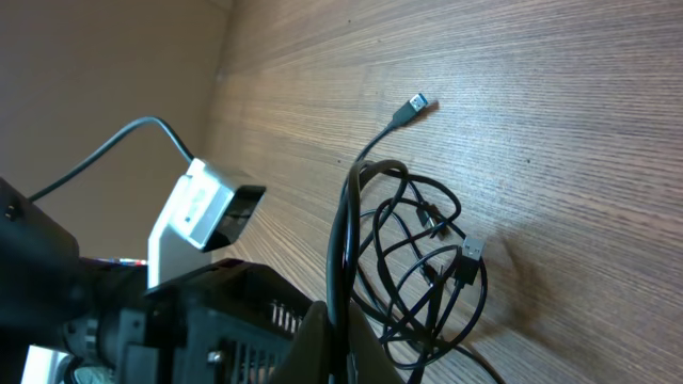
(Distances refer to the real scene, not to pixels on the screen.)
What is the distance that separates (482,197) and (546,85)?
0.085 metres

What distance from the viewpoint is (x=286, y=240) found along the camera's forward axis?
46.8cm

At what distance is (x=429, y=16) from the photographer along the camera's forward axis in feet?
1.055

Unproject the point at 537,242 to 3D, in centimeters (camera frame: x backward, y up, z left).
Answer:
(-21.8, -3.3, -12.6)

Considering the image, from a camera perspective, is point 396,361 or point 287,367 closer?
point 287,367

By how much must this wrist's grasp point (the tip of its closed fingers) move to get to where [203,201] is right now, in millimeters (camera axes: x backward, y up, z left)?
(-82, 30, 69)

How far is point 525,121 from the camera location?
23.5 centimetres

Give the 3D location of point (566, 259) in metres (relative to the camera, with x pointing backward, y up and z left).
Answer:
(-0.204, -0.041, -0.135)

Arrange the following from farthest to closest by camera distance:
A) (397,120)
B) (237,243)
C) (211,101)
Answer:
(211,101)
(237,243)
(397,120)

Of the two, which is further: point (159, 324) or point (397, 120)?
point (397, 120)

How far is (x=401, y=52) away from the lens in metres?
0.345

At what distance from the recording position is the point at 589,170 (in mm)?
201

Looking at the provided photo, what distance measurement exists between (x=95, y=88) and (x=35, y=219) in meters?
0.738

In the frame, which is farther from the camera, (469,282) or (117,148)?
(117,148)

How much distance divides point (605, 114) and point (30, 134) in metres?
0.946

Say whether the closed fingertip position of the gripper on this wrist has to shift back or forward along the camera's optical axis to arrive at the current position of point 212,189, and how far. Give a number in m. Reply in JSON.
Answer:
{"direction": "forward", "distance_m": 0.081}

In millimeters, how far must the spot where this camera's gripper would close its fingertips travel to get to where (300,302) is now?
125

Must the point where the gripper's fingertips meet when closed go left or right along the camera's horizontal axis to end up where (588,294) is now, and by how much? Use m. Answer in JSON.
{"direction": "right", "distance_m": 0.141}

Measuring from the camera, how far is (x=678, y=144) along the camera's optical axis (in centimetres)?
17.3

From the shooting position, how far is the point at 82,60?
73.1cm

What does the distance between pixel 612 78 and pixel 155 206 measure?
92.6cm

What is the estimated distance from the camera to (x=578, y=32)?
217 millimetres

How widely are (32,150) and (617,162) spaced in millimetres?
957

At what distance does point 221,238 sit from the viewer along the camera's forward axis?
0.188 m

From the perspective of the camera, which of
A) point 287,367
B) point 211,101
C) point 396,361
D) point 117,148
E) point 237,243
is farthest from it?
point 211,101

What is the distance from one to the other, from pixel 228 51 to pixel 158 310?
78.5 centimetres

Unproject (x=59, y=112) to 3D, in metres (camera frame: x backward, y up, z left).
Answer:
(-0.729, 0.167, 0.594)
